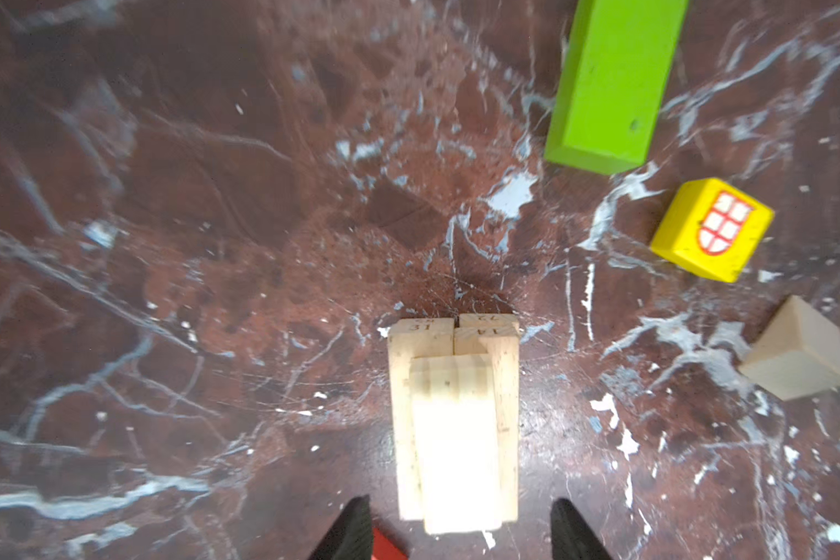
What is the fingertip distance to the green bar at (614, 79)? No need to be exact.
That's about 0.13 metres.

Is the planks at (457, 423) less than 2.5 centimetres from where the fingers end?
No.

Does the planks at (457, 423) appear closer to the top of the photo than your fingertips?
Yes.

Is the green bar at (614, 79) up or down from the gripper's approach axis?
You'd move up.

